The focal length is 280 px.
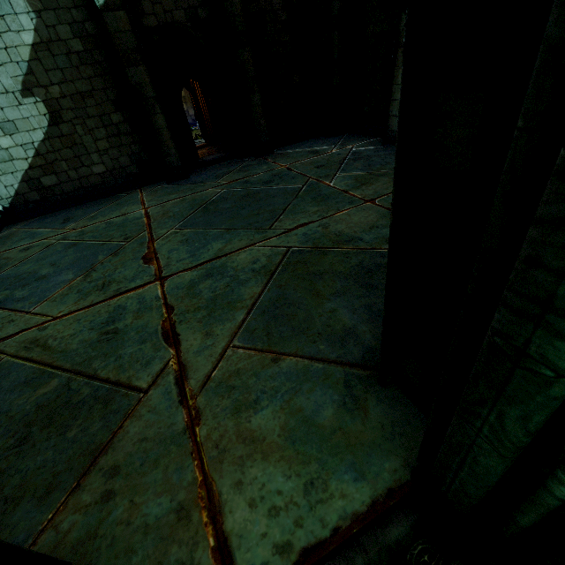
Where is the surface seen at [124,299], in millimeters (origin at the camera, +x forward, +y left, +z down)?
(4371, 2452, 266)

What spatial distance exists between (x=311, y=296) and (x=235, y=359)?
1286 millimetres

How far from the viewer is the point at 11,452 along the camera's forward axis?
2650mm

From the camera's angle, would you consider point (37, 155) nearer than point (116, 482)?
No

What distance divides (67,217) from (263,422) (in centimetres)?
888

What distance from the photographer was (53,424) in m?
2.82

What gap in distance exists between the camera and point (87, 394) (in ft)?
9.99

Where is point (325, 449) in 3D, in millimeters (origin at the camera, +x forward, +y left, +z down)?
(2240, -340, 1327)

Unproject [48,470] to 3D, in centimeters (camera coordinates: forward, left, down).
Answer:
(246, 204, 164)

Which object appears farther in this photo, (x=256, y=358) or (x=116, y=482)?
(x=256, y=358)

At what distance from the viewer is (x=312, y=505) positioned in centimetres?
198

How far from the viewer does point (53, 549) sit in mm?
2008

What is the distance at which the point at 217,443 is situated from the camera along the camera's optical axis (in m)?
2.41

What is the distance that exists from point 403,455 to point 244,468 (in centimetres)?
122

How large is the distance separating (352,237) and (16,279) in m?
6.48

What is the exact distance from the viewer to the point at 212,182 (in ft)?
28.5

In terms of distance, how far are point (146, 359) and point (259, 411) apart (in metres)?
1.58

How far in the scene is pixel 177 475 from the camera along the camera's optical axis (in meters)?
2.26

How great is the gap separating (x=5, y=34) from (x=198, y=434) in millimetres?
10846

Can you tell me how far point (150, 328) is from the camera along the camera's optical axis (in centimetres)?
373

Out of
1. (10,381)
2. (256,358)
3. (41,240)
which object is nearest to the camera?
(256,358)

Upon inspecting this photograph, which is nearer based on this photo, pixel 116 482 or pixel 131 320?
pixel 116 482

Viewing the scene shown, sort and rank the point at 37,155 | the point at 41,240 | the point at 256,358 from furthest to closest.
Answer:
the point at 37,155 > the point at 41,240 > the point at 256,358
